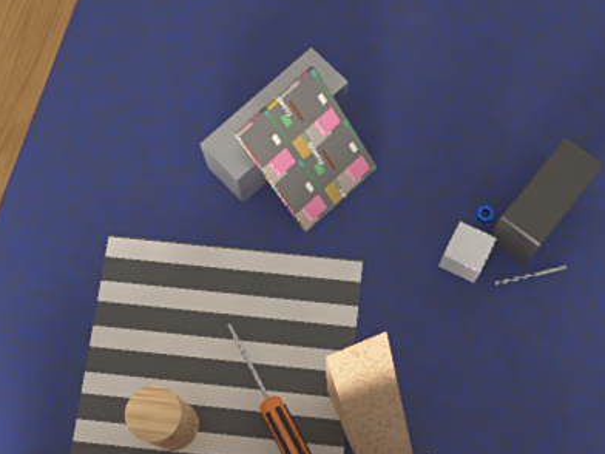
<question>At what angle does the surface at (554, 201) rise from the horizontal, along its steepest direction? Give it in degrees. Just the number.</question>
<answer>0</answer>
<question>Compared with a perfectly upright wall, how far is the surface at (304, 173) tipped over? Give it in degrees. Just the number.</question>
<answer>46</answer>
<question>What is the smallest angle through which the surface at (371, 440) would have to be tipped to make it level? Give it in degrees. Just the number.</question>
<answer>63</answer>
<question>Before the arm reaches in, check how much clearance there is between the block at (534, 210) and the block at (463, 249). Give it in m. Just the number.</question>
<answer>0.007</answer>
